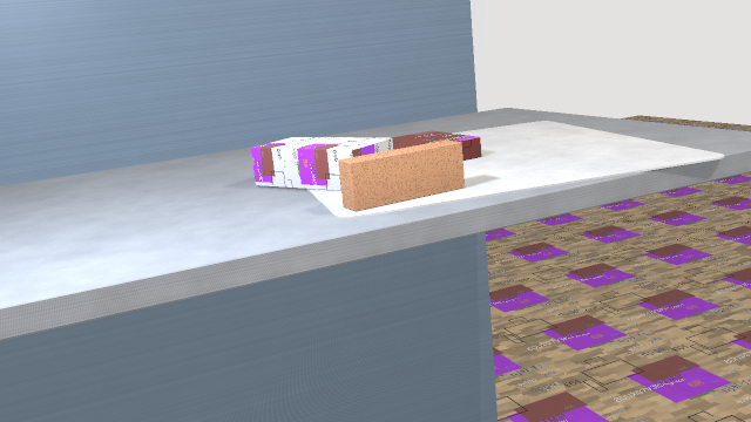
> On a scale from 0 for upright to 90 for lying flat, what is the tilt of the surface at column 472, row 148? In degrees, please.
roughly 0 degrees
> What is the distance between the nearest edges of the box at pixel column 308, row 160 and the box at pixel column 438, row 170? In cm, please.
roughly 5.6 centimeters
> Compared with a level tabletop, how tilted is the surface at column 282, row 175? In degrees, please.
roughly 90 degrees
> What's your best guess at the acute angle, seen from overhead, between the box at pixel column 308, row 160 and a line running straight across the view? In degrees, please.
roughly 36 degrees
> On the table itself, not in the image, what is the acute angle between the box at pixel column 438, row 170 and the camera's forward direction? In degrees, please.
roughly 63 degrees
